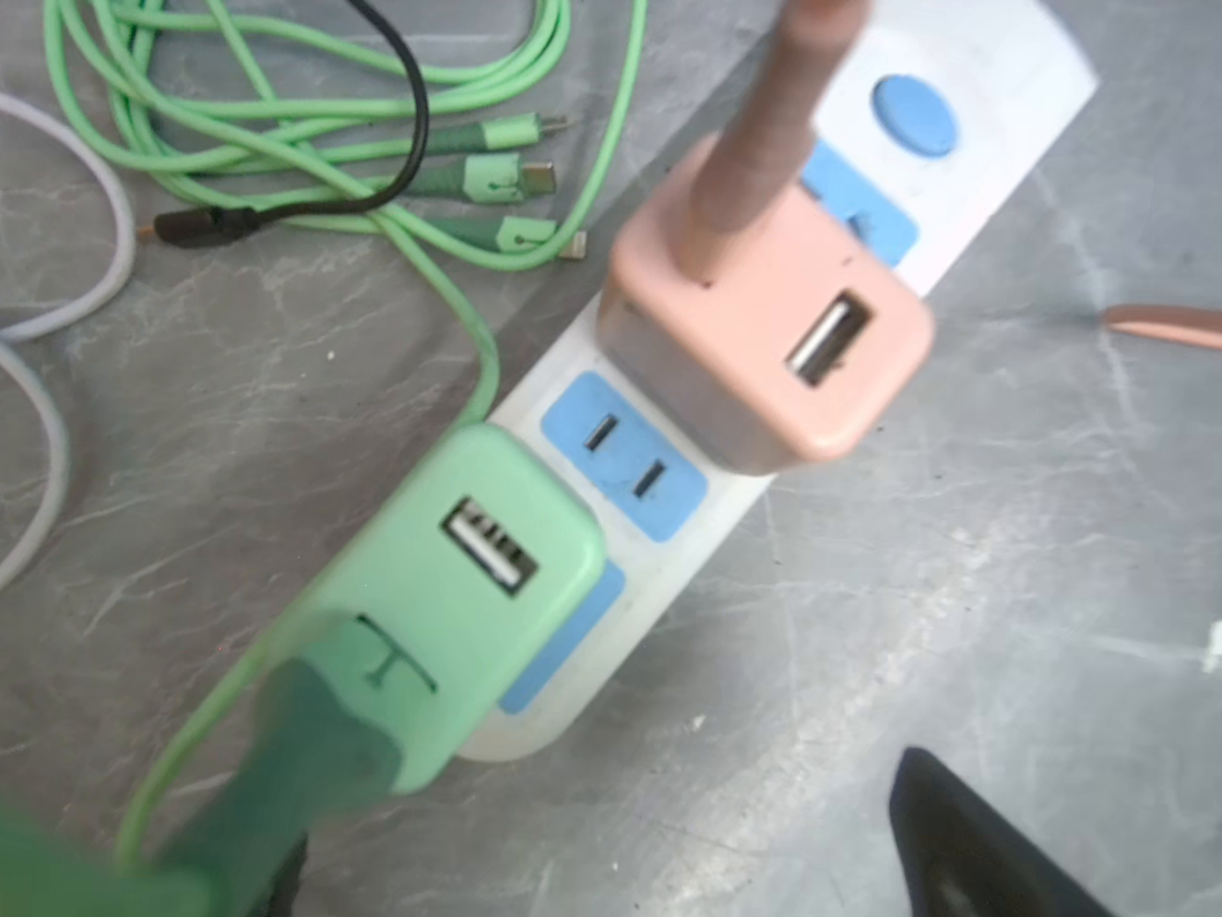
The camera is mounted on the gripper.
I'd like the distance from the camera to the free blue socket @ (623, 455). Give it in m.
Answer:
That's 0.126 m.
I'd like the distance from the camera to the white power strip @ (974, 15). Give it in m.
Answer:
That's 0.133 m.
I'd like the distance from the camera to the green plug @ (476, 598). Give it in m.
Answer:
That's 0.076 m.
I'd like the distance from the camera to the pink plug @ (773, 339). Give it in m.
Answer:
That's 0.079 m.
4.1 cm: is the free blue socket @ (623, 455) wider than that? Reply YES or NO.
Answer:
NO
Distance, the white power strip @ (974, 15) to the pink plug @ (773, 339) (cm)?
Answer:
About 10.8 cm, straight-line.
